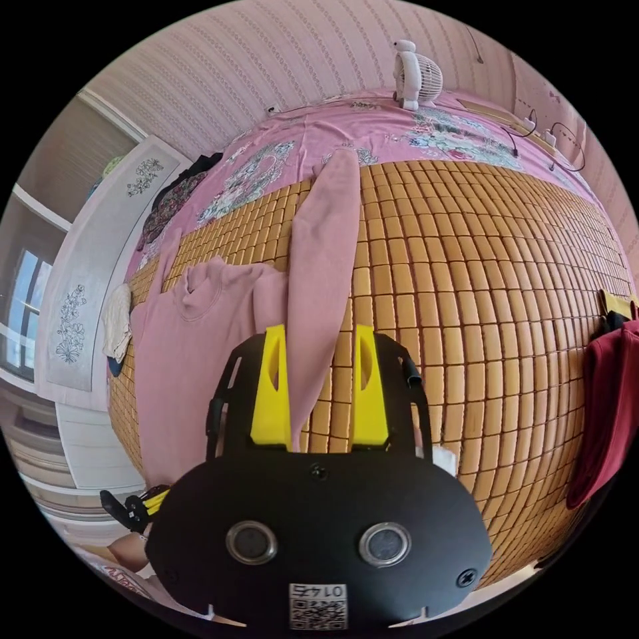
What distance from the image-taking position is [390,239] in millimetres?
212

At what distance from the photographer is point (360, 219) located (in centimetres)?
23.7

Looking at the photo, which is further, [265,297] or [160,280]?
[160,280]

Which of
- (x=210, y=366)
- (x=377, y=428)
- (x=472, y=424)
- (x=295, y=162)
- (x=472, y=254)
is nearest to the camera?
(x=377, y=428)

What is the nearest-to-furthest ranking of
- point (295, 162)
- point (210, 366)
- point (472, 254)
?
point (472, 254) < point (210, 366) < point (295, 162)

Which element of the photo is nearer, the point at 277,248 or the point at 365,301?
the point at 365,301

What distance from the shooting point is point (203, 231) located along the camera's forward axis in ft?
1.36

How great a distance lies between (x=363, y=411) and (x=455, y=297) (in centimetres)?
17.8

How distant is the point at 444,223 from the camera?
192 mm

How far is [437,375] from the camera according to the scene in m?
0.16

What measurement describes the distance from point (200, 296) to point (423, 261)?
351mm

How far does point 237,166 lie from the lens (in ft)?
1.63

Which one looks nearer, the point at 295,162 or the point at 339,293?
the point at 339,293

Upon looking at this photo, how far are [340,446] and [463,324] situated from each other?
18.2cm

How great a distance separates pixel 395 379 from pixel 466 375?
133mm

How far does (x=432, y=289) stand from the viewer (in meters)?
0.18

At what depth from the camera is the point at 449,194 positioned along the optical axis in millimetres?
198

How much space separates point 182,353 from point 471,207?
0.55m

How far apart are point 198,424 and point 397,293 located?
1.173ft

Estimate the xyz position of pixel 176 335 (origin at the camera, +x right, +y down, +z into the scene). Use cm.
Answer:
(-30.0, 1.9, 31.9)

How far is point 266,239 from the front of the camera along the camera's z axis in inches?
11.51

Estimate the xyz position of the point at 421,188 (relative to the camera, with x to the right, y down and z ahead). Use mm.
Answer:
(154, -213, 217)

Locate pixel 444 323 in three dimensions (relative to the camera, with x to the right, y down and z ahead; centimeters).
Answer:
(12.8, -0.4, 16.8)
